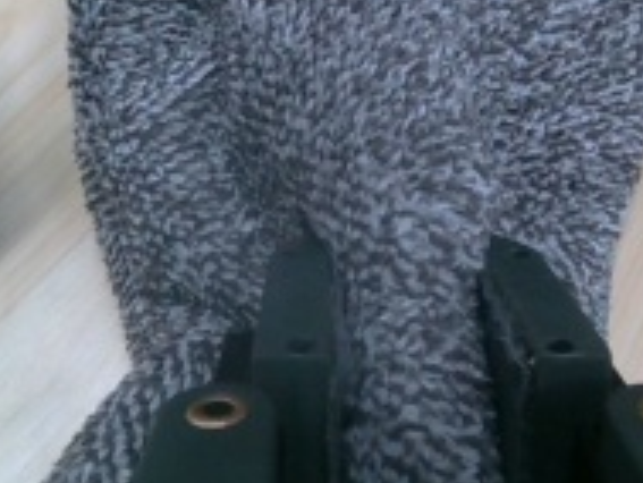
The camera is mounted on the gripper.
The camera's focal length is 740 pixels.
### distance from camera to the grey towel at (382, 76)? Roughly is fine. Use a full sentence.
The estimated depth of the grey towel at (382, 76) from the camera is 10 centimetres.

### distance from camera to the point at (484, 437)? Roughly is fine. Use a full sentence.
The estimated depth of the point at (484, 437) from the camera is 7 centimetres.

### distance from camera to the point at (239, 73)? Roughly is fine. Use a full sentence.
The estimated depth of the point at (239, 73) from the camera is 11 centimetres.

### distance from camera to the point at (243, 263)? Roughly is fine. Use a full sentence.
The estimated depth of the point at (243, 263) from the camera is 10 centimetres.

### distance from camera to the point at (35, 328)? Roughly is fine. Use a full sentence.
The estimated depth of the point at (35, 328) from the camera is 13 centimetres.

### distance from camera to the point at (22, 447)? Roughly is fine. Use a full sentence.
The estimated depth of the point at (22, 447) from the camera is 12 centimetres.

